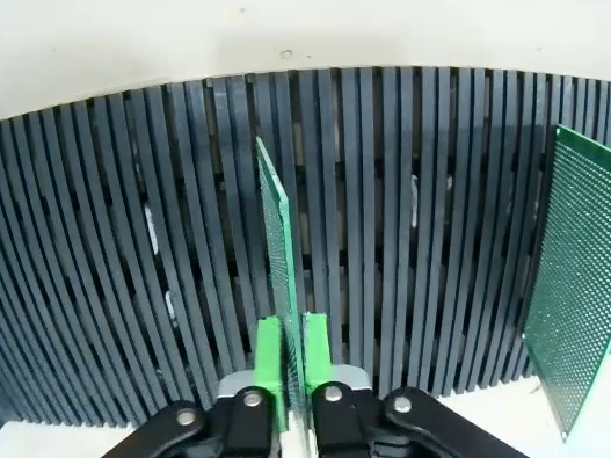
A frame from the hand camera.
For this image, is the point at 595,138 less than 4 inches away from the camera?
No
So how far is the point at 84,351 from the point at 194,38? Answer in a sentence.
The distance from the point at 84,351 to the point at 194,38 is 6.2 inches.
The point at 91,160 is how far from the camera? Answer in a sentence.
The point at 91,160 lies at roughly 6.0 inches from the camera.
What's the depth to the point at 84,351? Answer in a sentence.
The point at 84,351 is at a depth of 7.3 inches.
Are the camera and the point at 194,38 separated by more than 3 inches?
Yes
